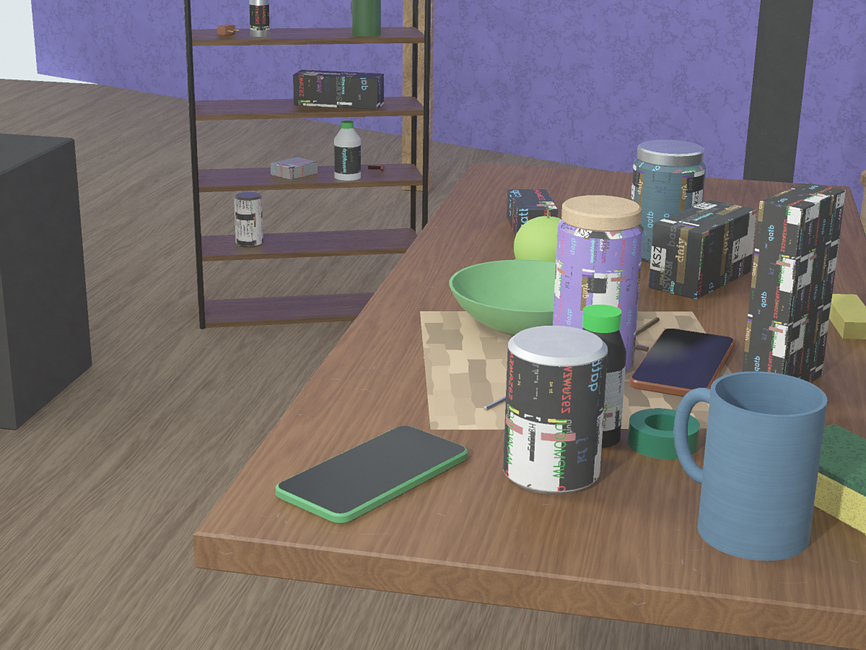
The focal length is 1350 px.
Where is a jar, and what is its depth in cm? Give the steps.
Location: (599, 262)
Edges: (555, 279), (638, 285)
Span in the image = √((638 − 555)² + (285 − 279)²) = 83 px
Real span ≈ 7.4 cm
Distance = focal length × real span ÷ span in the image = 1350 × 7.4 ÷ 83 = 120.4 cm
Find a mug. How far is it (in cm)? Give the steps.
Location: (756, 462)
Edges: (732, 554), (756, 371)
Span in the image = √((756 − 732)² + (554 − 371)²) = 185 px
Real span ≈ 13.0 cm
Distance = focal length × real span ÷ span in the image = 1350 × 13.0 ÷ 185 = 94.9 cm
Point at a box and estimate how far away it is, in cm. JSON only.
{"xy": [793, 281], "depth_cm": 113.3}
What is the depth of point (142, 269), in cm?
364.9
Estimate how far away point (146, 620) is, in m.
2.059
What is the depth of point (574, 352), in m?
0.981
